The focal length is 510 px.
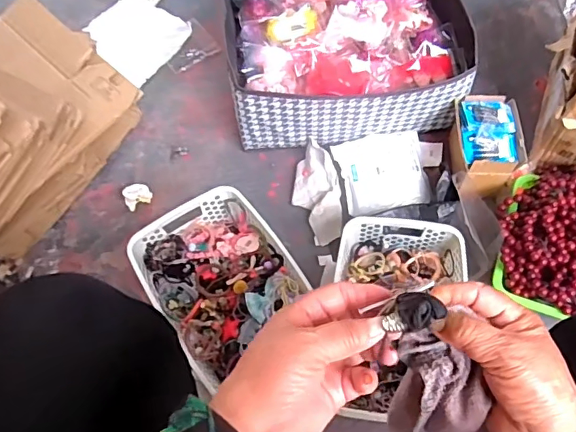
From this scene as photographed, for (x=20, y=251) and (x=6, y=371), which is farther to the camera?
(x=20, y=251)

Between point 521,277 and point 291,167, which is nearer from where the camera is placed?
point 521,277

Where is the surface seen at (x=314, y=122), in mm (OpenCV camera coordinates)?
(49, -159, 860)

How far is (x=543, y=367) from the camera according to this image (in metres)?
0.286

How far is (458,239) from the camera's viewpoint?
2.498 feet

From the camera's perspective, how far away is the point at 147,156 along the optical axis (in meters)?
0.991

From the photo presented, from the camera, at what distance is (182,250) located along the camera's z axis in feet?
2.689

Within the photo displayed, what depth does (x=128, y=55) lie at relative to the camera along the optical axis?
109.5cm

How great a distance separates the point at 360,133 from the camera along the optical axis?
0.924 metres

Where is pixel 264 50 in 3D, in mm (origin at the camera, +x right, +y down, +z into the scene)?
(-37, -294, 916)

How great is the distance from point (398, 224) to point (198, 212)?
0.326 meters

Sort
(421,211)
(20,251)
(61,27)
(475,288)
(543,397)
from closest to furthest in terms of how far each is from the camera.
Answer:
(543,397)
(475,288)
(421,211)
(20,251)
(61,27)

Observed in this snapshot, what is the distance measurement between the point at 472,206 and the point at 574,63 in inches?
10.58

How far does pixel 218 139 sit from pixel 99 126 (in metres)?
0.203

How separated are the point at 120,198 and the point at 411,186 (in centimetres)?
52.0

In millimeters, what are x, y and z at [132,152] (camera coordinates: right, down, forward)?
(-280, -117, 993)

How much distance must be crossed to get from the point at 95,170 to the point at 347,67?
1.587ft

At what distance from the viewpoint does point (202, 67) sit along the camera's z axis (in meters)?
1.068

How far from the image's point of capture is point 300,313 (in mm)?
331

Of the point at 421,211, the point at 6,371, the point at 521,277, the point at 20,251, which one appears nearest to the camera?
the point at 6,371

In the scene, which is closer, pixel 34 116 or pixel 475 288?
pixel 475 288

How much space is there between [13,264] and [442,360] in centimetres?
76.7

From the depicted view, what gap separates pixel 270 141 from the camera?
93.5 cm
